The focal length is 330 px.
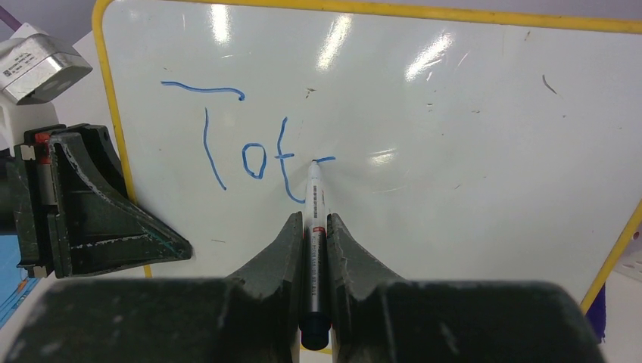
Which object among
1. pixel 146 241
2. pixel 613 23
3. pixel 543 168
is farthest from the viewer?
pixel 146 241

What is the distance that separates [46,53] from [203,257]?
0.173 m

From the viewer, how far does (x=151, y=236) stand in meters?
0.244

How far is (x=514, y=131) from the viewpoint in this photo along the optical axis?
20.5cm

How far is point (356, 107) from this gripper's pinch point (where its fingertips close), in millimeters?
90

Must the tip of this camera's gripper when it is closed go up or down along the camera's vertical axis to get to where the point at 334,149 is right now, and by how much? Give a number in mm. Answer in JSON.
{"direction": "up", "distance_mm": 39}

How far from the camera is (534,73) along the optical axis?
0.614ft

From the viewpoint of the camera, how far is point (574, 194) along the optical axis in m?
0.217

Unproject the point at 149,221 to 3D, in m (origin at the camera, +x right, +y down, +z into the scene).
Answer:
(-0.125, 0.029, 0.241)

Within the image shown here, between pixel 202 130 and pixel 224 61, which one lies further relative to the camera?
pixel 202 130

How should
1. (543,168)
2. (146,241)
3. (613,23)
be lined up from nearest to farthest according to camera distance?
(613,23) < (543,168) < (146,241)

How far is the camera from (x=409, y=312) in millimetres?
33

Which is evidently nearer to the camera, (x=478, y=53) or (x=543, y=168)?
(x=478, y=53)

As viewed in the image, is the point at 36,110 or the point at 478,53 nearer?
the point at 478,53

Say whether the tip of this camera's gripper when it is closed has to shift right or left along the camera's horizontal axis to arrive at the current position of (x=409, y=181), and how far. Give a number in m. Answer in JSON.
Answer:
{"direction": "right", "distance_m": 0.064}

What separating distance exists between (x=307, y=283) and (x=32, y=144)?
21.1 cm

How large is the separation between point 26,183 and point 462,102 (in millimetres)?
275

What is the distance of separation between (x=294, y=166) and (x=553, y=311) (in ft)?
0.663

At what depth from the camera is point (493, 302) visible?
0.034 metres

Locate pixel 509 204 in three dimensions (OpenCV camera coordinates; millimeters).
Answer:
(133, 15, 228)

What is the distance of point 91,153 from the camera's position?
0.807ft

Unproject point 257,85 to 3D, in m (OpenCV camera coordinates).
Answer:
(-0.039, -0.062, 0.206)

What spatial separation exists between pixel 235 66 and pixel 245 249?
0.461 feet

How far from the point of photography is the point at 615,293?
1.095 ft

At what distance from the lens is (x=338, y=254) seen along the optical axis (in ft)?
0.314

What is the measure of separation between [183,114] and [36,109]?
0.099 m

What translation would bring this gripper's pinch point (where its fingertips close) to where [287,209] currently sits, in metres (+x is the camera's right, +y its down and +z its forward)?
(-0.022, 0.003, 0.095)
